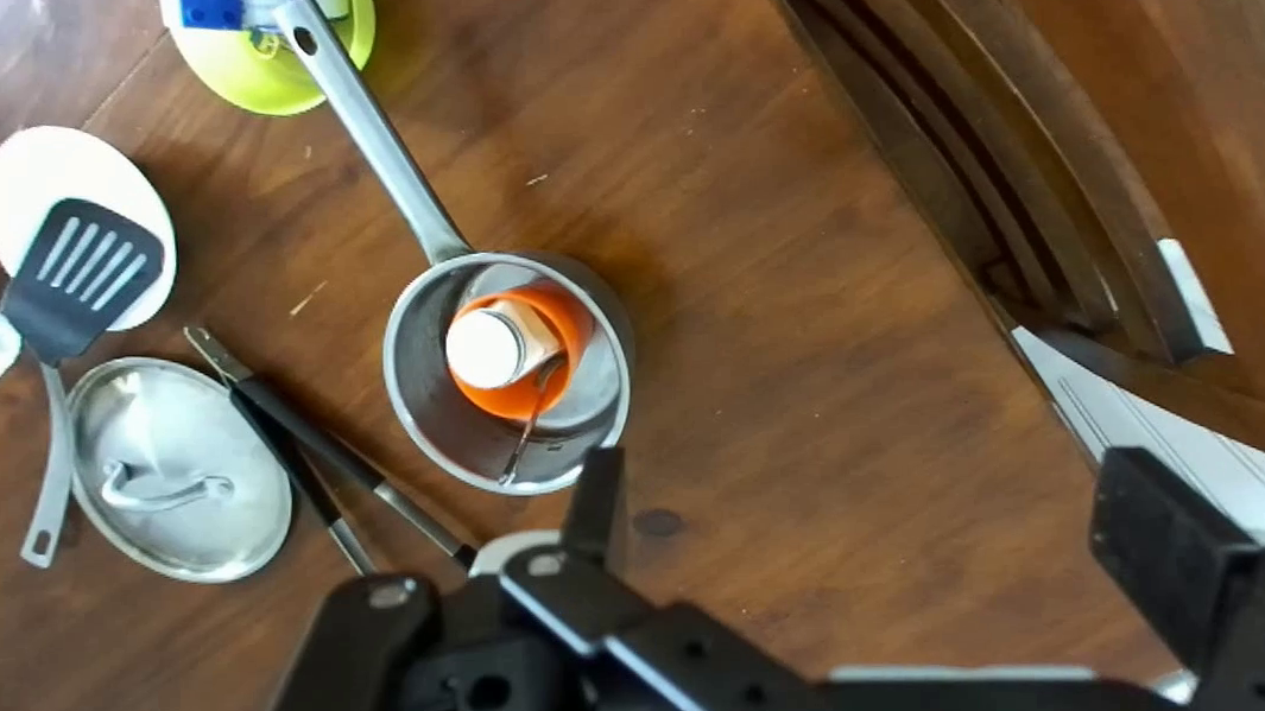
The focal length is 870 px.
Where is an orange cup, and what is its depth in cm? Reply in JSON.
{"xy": [573, 324], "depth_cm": 52.2}
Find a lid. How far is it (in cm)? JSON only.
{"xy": [175, 531], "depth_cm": 70.3}
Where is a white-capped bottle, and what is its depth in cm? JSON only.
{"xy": [485, 351], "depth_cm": 48.0}
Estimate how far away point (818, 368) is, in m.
0.579
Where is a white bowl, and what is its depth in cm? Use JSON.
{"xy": [33, 167], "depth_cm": 60.2}
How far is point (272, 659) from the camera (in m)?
0.748
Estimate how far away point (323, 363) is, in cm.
63.4
